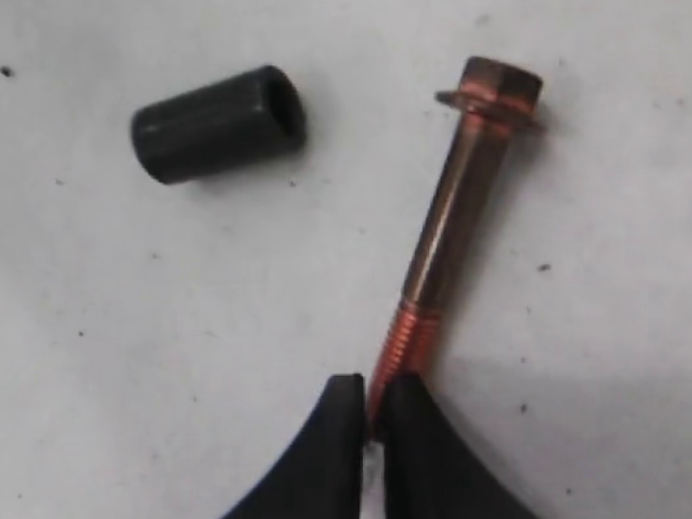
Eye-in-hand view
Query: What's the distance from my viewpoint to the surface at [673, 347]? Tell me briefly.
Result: 0.110 m.
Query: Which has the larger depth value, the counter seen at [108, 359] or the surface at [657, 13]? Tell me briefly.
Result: The counter seen at [108, 359] is deeper.
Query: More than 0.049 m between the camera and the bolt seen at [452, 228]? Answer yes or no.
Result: yes
